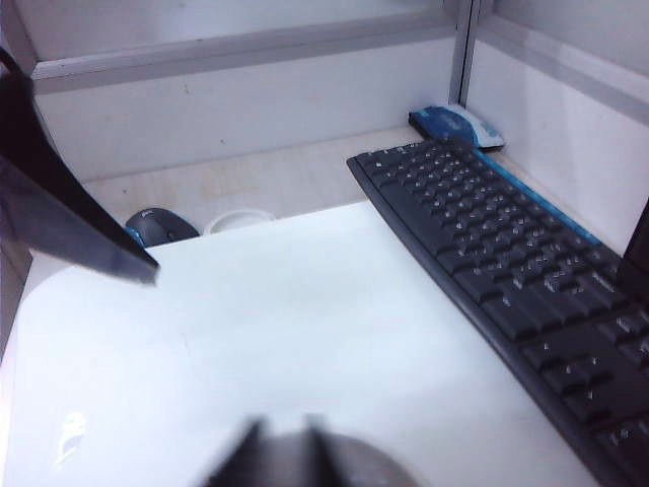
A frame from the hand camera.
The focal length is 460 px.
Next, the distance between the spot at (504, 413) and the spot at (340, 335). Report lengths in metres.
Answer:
About 0.121 metres
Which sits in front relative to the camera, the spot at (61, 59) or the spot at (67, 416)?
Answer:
The spot at (67, 416)
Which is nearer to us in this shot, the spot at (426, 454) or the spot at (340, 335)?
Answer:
The spot at (426, 454)
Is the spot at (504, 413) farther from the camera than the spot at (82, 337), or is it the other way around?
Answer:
The spot at (82, 337)
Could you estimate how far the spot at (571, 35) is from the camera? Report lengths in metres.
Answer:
About 0.513 metres
